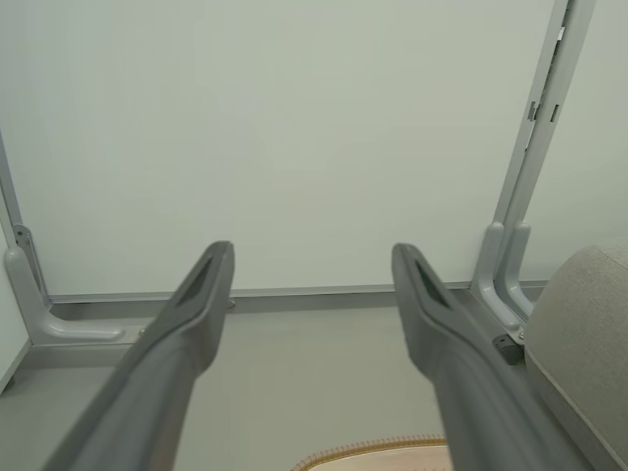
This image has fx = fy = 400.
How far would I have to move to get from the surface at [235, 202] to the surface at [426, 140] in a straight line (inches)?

Close to 15 in.

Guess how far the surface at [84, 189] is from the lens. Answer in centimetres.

67 cm, roughly.

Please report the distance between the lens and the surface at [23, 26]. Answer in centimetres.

Roughly 55 cm from the viewpoint.

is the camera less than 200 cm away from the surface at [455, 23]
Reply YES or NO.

YES

